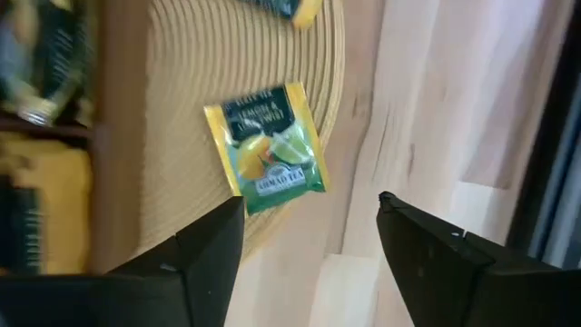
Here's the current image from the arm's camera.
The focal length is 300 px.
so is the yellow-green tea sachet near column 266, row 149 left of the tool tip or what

Yes

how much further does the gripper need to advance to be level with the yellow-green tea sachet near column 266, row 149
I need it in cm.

8.9

